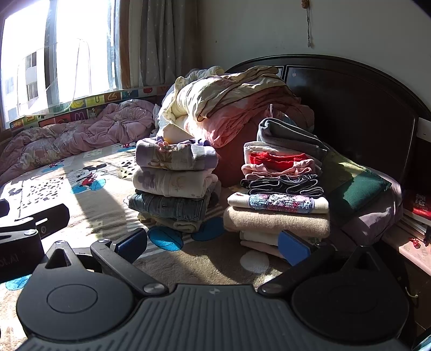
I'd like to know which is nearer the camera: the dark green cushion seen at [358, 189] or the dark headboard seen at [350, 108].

The dark green cushion.

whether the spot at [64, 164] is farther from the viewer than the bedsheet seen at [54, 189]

Yes.

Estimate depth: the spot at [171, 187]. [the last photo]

0.497 metres.

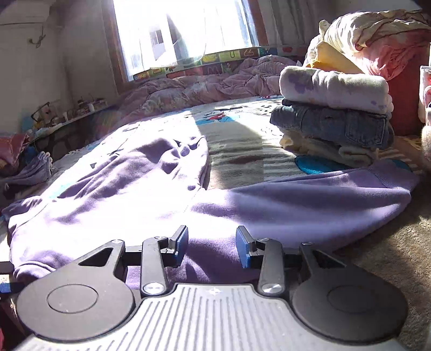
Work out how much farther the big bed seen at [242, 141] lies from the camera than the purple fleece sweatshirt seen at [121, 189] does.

0.112 metres.

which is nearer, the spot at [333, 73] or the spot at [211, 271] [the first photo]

The spot at [211, 271].

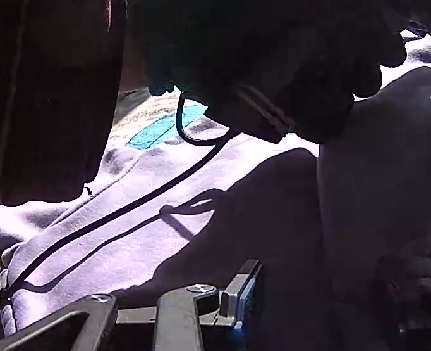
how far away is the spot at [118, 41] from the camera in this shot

0.197 metres.

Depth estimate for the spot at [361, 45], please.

0.217 metres.

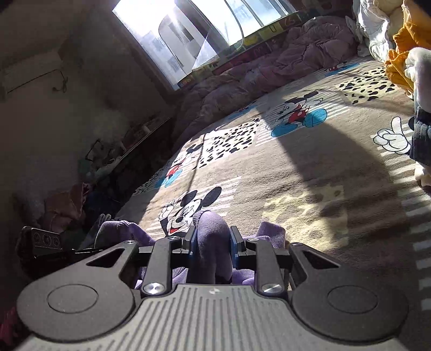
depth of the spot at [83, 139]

1.713 metres.

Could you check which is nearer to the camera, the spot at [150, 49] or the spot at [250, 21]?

The spot at [250, 21].

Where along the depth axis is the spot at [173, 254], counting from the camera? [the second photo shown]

0.093 metres.

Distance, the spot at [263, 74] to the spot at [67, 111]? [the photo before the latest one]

0.090 metres.

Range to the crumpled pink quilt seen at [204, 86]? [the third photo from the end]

1.325 metres.

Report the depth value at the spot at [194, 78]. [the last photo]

1.537 metres.

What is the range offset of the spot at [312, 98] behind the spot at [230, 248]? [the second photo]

0.144 metres.

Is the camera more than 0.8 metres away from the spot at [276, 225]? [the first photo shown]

No.

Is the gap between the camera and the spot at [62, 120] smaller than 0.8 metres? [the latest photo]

No.

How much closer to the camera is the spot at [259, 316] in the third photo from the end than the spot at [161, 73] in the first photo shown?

1.604 metres.

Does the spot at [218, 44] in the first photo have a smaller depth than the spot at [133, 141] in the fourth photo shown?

Yes.

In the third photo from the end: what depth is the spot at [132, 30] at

1.410 metres.

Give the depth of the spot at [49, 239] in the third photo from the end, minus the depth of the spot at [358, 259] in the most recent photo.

0.034 metres.

